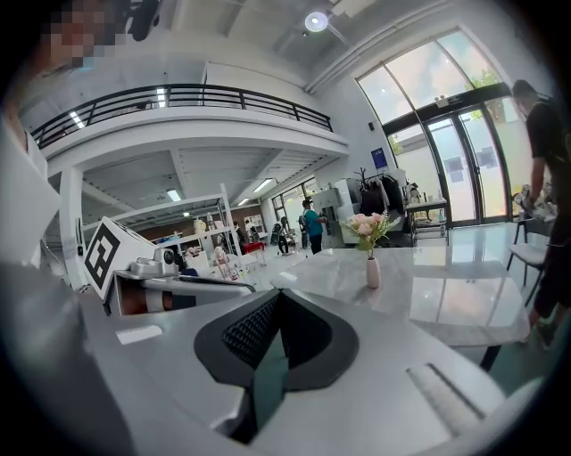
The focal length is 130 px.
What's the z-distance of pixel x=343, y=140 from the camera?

Around 3.12 meters

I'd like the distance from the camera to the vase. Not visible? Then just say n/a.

Around 0.47 meters

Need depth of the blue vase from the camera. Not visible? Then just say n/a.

n/a

